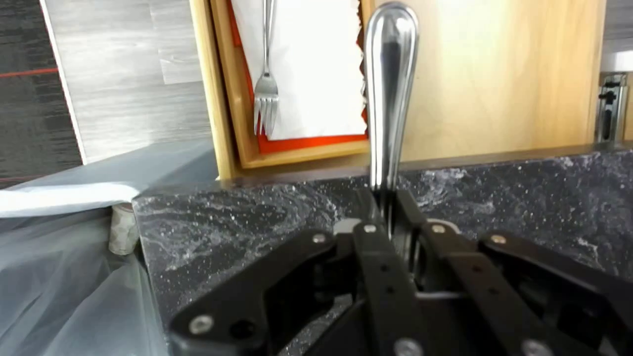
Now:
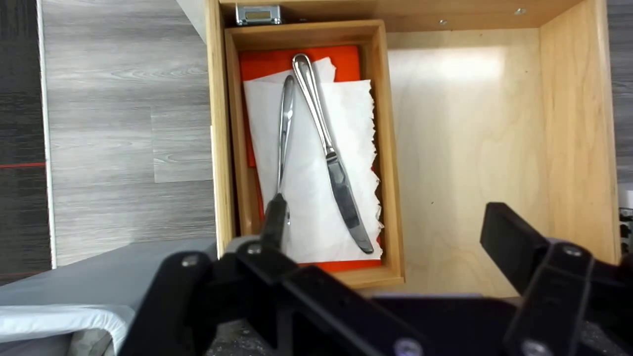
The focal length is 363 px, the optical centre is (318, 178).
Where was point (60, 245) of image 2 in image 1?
[87, 148]
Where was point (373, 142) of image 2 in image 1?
[357, 14]
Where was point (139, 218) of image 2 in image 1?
[155, 120]
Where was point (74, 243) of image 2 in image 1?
[100, 145]
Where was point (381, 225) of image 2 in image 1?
[365, 100]
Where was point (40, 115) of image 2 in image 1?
[41, 19]
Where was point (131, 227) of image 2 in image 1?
[149, 129]
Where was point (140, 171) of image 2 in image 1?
[149, 73]
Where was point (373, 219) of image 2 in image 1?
[357, 95]
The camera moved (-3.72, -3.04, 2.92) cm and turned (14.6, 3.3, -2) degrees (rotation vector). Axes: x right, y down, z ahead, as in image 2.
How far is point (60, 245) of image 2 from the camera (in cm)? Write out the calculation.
Same point in image 1: (87, 148)
Lens distortion: small
Corrected for the turn = (87, 148) rotated by (-14.6, -3.3, 2) degrees = (54, 233)
Disparity in y = 233 - 245 = -12 px
Pixels from centre = 233 - 178 = 55 px
Depth = (focal length * move down - pixels from centre * move ahead) / disparity = (363 * (-3.04) - 55 * 2.92) / (-12) = (-1103.52 - 160.6) / (-12) = -1264.12 / (-12) = 105.3 cm
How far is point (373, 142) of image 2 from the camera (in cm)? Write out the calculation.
Same point in image 1: (357, 14)
Lens distortion: small
Corrected for the turn = (357, 14) rotated by (-14.6, -3.3, 2) degrees = (337, 117)
Disparity in x = 337 - 373 = -36 px
Pixels from centre = 337 - 318 = 19 px
Depth = (focal length * move right - pixels from centre * move ahead) / disparity = (363 * (-3.72) - 19 * 2.92) / (-36) = (-1350.36 - 55.48) / (-36) = -1405.84 / (-36) = 39.1 cm
